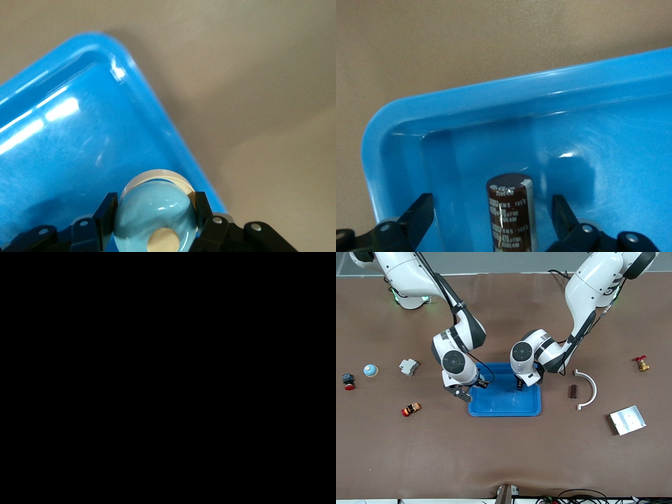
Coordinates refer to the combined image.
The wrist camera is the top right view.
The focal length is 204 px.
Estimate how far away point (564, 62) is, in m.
0.135
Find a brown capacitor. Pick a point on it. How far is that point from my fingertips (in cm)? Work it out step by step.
Where the fingertips would meet: pixel (492, 205), depth ≈ 16.4 cm
Brown capacitor: pixel (511, 212), depth ≈ 11.7 cm
Ahead = object depth − fingertip depth = 11.7 − 16.4 = -4.7 cm
Right of the fingertips ≈ 1.4 cm
Down from the fingertips ≈ -1.4 cm
Distance = √(ahead² + right² + down²) = √((-4.7)² + 1.4² + (-1.4)²) = 5.1 cm
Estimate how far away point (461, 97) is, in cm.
11.3
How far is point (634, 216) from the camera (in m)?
0.139
